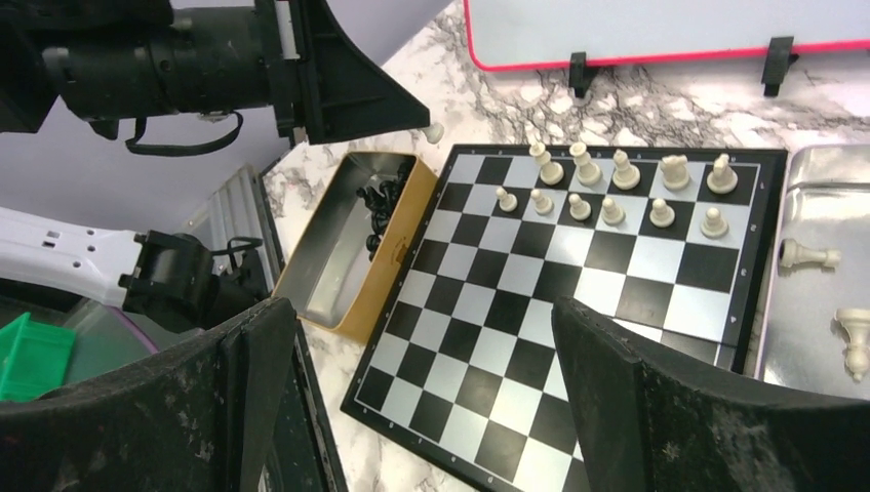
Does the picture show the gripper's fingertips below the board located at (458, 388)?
No
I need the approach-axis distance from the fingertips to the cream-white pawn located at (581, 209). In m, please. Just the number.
0.165
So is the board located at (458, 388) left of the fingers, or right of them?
right
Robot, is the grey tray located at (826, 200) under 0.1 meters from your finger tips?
No
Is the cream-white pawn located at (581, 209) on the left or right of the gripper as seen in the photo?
right
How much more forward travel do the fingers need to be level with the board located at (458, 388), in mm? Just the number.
57
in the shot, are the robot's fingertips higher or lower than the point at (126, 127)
Lower
